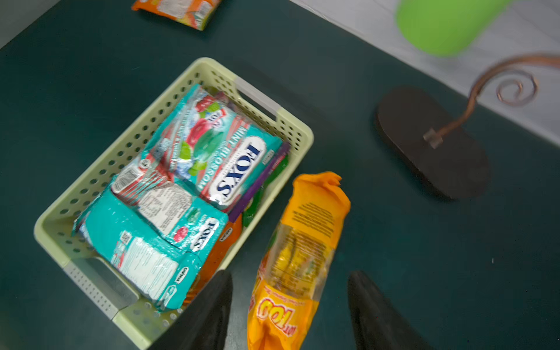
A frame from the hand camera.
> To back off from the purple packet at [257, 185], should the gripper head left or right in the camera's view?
right
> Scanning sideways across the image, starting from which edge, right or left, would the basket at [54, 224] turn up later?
right
